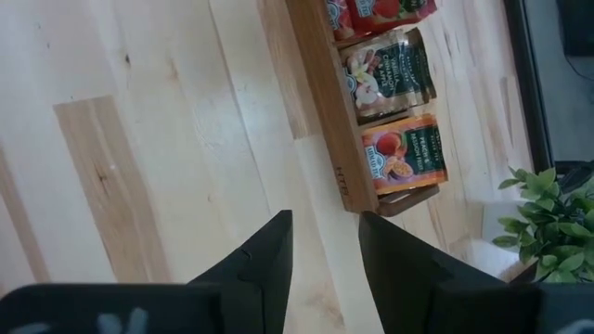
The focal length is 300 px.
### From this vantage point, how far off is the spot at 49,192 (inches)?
around 8.2in

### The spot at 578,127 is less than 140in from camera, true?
yep

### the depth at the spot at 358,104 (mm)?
around 283mm

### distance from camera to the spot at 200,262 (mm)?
around 254mm

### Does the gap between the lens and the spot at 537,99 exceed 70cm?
nope

